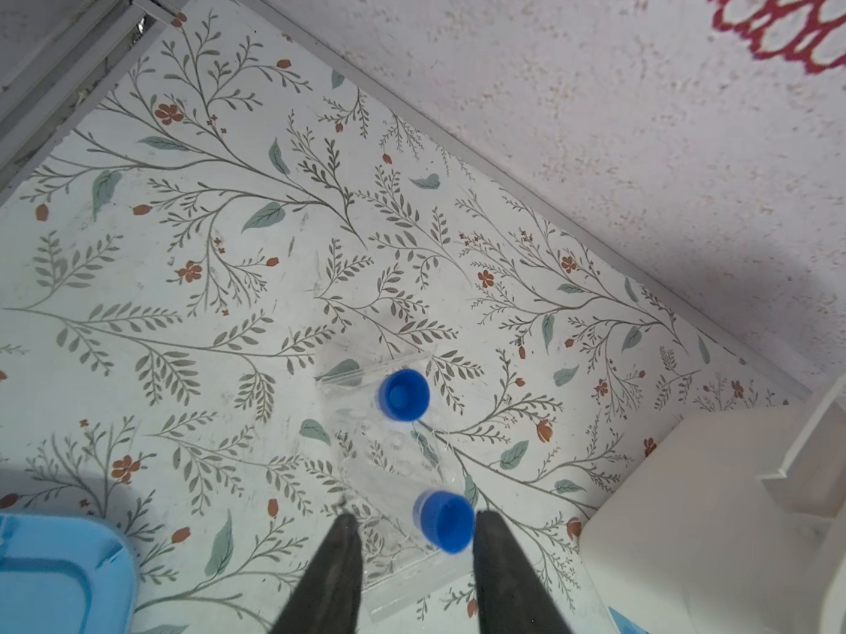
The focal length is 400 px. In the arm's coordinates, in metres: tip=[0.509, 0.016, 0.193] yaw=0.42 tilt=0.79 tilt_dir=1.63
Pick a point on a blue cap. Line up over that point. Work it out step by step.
Blue cap: pixel (402, 394)
Going straight down, the gripper lands at: (323, 462)
Error right in the picture: about 0.005 m
Error up in the picture: about 0.033 m
Picture right, in the arm's axes = (cos(yaw), sin(yaw)) = (cos(0.42), sin(0.42)) = (0.913, 0.408)
Picture up, in the arm's axes = (-sin(yaw), cos(yaw)) = (-0.408, 0.913)
Move = error right * picture right + error up * picture up = 0.005 * (0.913, 0.408) + 0.033 * (-0.408, 0.913) = (-0.009, 0.032) m
New position = tip + move = (0.509, 0.016) + (-0.009, 0.032) = (0.500, 0.048) m
Distance to move = sqrt((-0.009)^2 + 0.032^2) = 0.033 m
Lined up before moving (within 0.02 m)? 0.033 >= 0.02, so no
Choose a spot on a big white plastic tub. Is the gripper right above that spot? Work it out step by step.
Big white plastic tub: pixel (814, 535)
Going straight down, the gripper lands at: (323, 462)
Error right in the picture: about 0.218 m
Error up in the picture: about -0.027 m
Picture right, in the arm's axes = (cos(yaw), sin(yaw)) = (cos(0.42), sin(0.42)) = (0.913, 0.408)
Picture up, in the arm's axes = (-sin(yaw), cos(yaw)) = (-0.408, 0.913)
Move = error right * picture right + error up * picture up = 0.218 * (0.913, 0.408) + (-0.027) * (-0.408, 0.913) = (0.210, 0.064) m
New position = tip + move = (0.509, 0.016) + (0.210, 0.064) = (0.719, 0.080) m
Distance to move = sqrt(0.210^2 + 0.064^2) = 0.220 m
Lined up (within 0.02 m)? 0.220 >= 0.02, so no
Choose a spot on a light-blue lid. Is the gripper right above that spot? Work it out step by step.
Light-blue lid: pixel (6, 589)
Going straight down, the gripper lands at: (323, 462)
Error right in the picture: about -0.150 m
Error up in the picture: about -0.050 m
Picture right, in the arm's axes = (cos(yaw), sin(yaw)) = (cos(0.42), sin(0.42)) = (0.913, 0.408)
Picture up, in the arm's axes = (-sin(yaw), cos(yaw)) = (-0.408, 0.913)
Move = error right * picture right + error up * picture up = -0.150 * (0.913, 0.408) + (-0.050) * (-0.408, 0.913) = (-0.117, -0.107) m
New position = tip + move = (0.509, 0.016) + (-0.117, -0.107) = (0.392, -0.091) m
Distance to move = sqrt((-0.117)^2 + (-0.107)^2) = 0.159 m
Lined up (within 0.02 m)? 0.159 >= 0.02, so no
